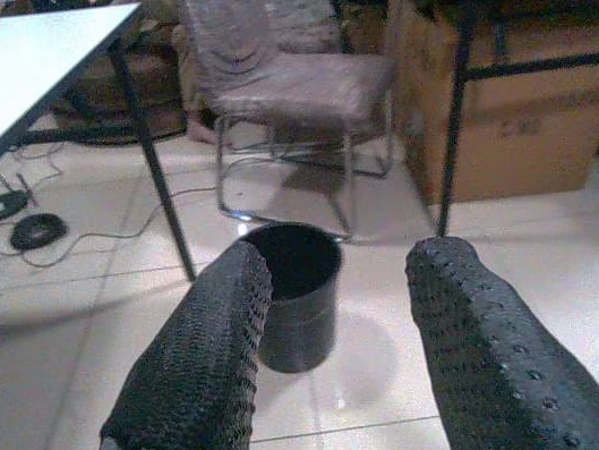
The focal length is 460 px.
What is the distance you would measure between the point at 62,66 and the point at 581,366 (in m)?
0.746

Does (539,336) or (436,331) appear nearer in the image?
(539,336)

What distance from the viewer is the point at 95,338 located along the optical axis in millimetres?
1091

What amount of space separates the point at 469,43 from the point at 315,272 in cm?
58.1

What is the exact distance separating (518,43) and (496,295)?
1194mm

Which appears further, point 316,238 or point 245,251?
point 316,238

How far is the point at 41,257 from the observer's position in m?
1.337

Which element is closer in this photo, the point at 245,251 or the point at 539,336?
the point at 539,336

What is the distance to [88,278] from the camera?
49.34 inches

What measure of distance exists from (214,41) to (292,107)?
292 mm

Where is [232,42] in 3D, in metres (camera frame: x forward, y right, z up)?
(1.249, -0.182, 0.496)

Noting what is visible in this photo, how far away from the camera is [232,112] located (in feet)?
3.888

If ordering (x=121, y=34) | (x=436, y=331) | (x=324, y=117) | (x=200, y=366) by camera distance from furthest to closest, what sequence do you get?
(x=324, y=117), (x=121, y=34), (x=436, y=331), (x=200, y=366)

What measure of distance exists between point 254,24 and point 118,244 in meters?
0.754

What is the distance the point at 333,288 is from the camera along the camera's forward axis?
0.879 m

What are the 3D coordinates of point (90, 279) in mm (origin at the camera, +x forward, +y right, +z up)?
(1249, -572, -149)

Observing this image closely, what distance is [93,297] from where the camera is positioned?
1195mm

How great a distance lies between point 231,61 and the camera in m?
1.242

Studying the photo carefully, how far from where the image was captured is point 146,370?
0.065 m

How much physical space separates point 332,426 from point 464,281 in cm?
88.9

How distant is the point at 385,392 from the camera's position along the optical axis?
0.921 metres

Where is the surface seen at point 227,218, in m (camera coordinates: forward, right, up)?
(1.418, -0.224, 0.020)

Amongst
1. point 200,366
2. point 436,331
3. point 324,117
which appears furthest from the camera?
point 324,117
